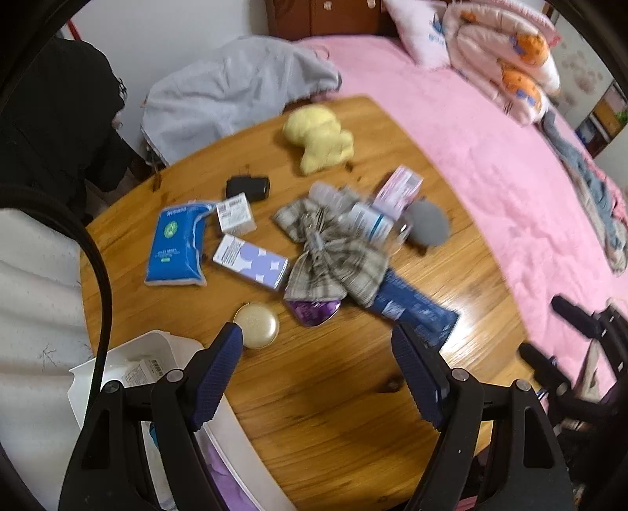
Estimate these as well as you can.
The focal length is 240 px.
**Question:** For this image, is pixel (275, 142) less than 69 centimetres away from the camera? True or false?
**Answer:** true

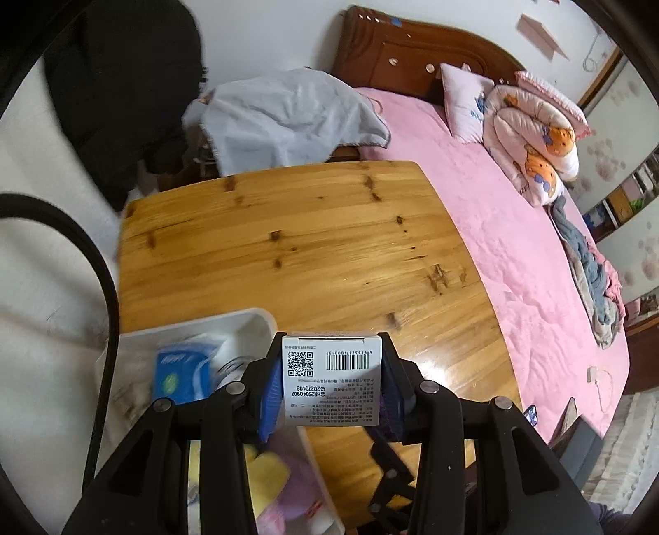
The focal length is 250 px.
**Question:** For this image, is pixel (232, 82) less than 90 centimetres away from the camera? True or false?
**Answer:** true

